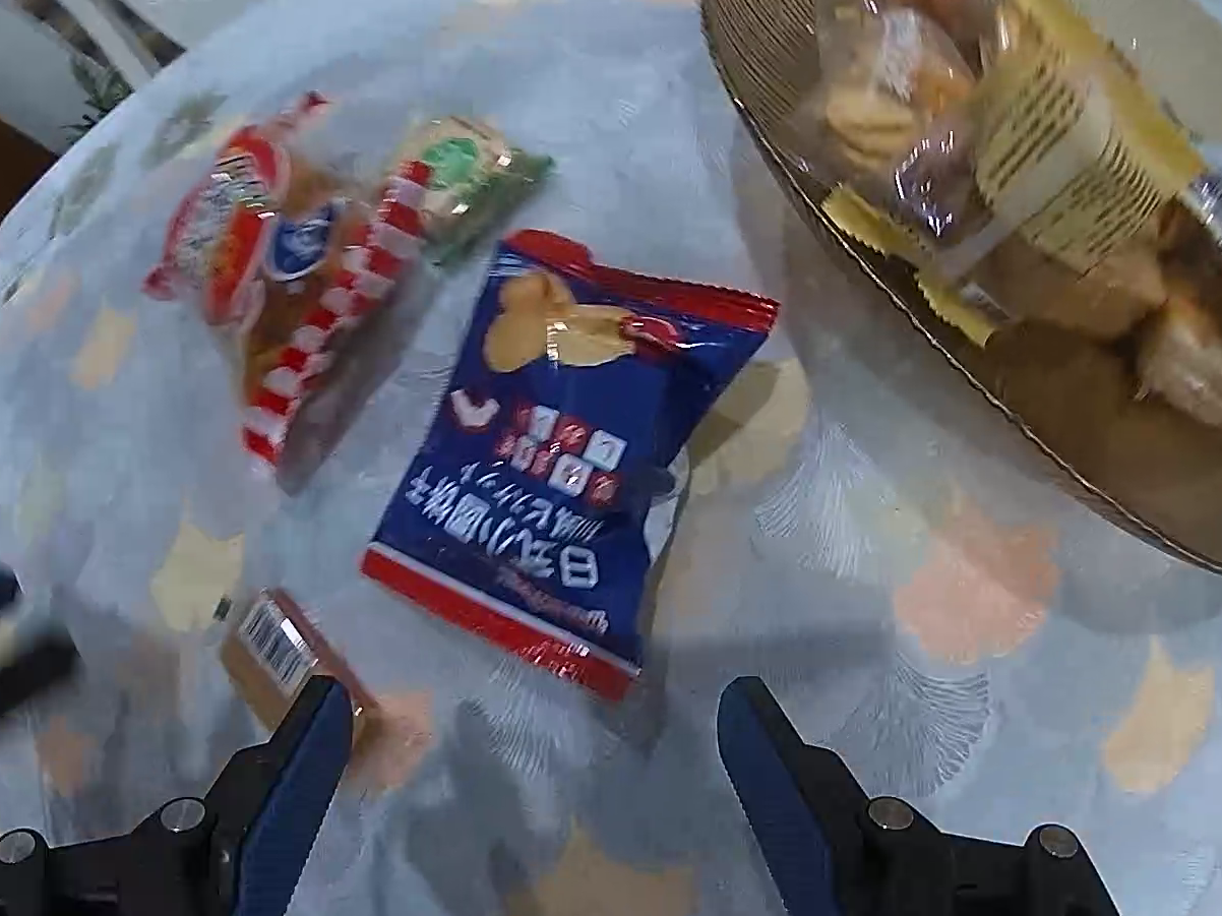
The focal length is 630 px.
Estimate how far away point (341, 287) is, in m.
0.163
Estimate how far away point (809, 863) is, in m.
0.068
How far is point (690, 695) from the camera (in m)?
0.158
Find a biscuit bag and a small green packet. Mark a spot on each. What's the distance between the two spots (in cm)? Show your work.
Biscuit bag: at (586, 371), depth: about 14.8 cm
Small green packet: at (479, 174), depth: about 18.0 cm
Difference across the image: about 8.1 cm
Depth difference = 18.0 - 14.8 = 3.2 cm
Straight-line distance = sqrt(difference across the image^2 + depth difference^2) = sqrt(8.1^2 + 3.2^2) = 8.7 cm
